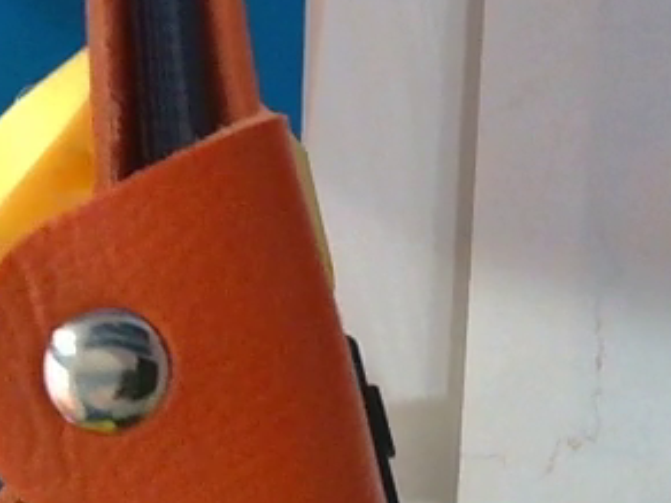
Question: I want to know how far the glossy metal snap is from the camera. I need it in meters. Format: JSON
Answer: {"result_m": 0.070}

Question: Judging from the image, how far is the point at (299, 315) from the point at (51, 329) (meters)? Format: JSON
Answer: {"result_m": 0.020}

